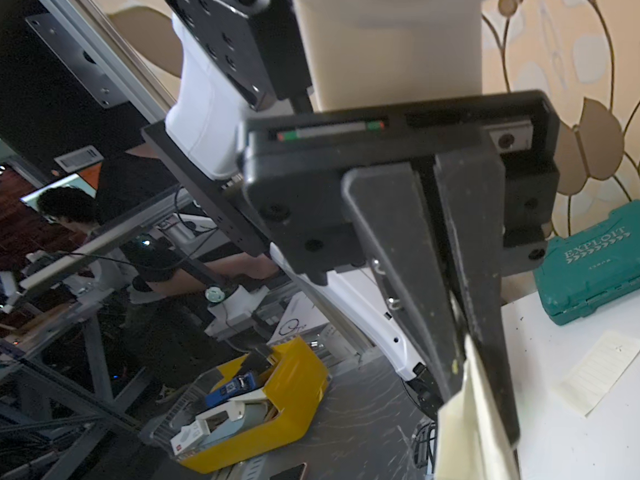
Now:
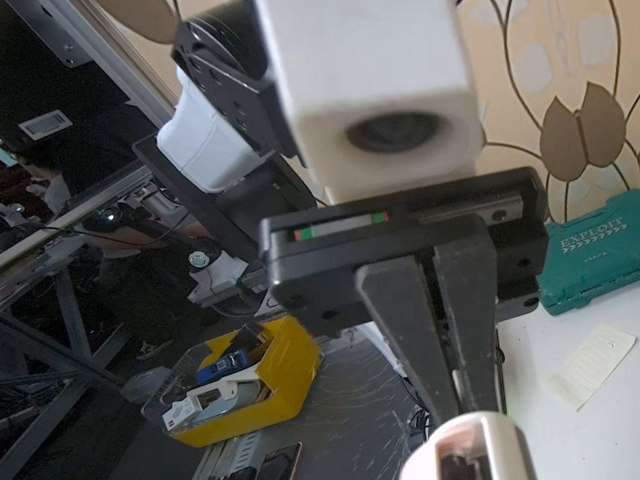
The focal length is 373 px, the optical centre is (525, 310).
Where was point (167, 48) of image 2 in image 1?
hidden
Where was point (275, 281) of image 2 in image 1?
[250, 183]
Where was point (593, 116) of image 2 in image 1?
[591, 130]
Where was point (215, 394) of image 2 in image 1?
[223, 416]
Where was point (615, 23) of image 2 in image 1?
[608, 41]
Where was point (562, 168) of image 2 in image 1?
[564, 182]
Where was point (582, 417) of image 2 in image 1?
[591, 422]
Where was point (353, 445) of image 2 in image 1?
[358, 463]
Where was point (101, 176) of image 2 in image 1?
[127, 208]
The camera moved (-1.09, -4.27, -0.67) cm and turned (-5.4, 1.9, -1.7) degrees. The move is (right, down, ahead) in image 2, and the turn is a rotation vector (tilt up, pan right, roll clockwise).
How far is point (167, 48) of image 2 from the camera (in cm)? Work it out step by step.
Match in image 1: hidden, so can't triangulate
Estimated depth ≈ 49.8 cm
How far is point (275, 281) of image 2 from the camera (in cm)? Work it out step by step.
Match in image 1: (250, 183)
Lens distortion: small, but non-square pixels can throw off triangulation
Estimated depth ≈ 12.4 cm
